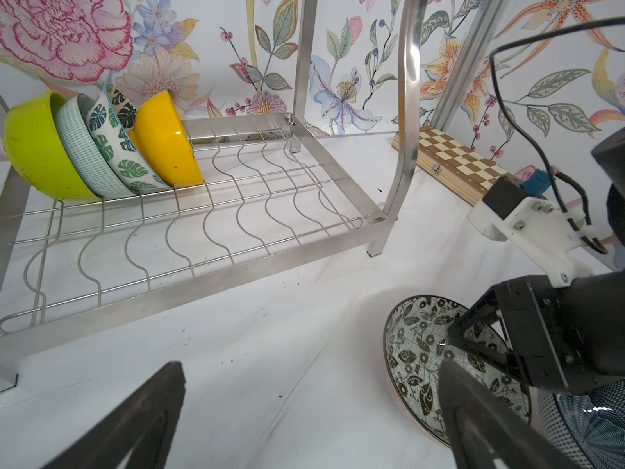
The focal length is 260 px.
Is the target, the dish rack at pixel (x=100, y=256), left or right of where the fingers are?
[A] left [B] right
A
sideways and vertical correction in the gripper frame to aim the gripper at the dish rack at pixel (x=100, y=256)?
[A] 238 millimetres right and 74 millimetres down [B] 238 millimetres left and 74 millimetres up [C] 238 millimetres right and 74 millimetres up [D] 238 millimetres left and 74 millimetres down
D
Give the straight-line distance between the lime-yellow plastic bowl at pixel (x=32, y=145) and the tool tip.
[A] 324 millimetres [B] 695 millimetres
A
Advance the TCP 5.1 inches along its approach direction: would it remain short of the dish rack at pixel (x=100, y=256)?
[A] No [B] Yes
B
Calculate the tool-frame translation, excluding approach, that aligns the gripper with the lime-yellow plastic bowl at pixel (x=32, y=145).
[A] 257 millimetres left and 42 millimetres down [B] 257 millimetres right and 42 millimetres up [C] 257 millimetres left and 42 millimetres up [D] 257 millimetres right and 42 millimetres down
C
